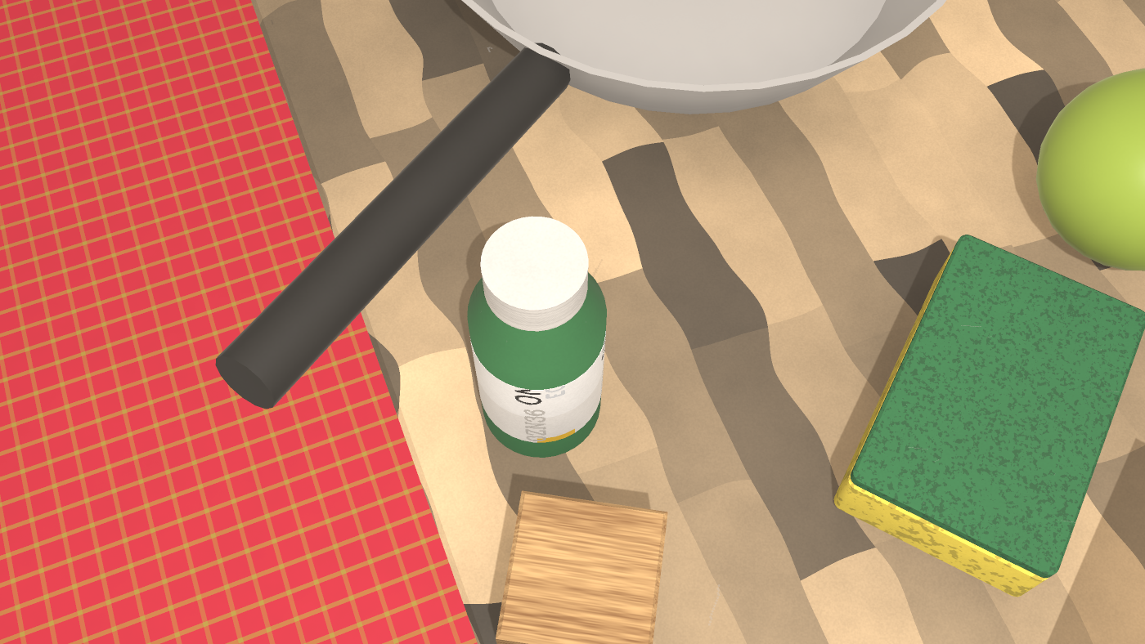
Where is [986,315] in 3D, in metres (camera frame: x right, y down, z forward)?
(0.141, -0.002, 0.384)

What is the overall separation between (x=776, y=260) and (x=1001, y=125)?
4.54 inches

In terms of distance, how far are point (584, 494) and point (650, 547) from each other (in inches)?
2.26

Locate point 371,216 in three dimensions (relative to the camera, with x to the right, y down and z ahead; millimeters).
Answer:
(-65, -34, 365)

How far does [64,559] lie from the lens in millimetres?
1143

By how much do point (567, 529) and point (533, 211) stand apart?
147 mm

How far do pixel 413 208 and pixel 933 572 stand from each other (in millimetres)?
210

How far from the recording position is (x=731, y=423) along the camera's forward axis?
400 mm

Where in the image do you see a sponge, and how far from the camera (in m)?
[994, 417], 0.368 m

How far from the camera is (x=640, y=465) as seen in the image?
393 mm

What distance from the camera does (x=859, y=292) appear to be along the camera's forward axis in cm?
42.4

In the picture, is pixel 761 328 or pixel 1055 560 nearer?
pixel 1055 560

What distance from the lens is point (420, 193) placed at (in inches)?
14.68

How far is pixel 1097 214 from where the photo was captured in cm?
39.1

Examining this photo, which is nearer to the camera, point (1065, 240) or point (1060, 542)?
point (1060, 542)

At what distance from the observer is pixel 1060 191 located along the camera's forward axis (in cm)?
40.1

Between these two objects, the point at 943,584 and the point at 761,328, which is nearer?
the point at 943,584

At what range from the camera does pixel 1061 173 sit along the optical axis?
15.72 inches
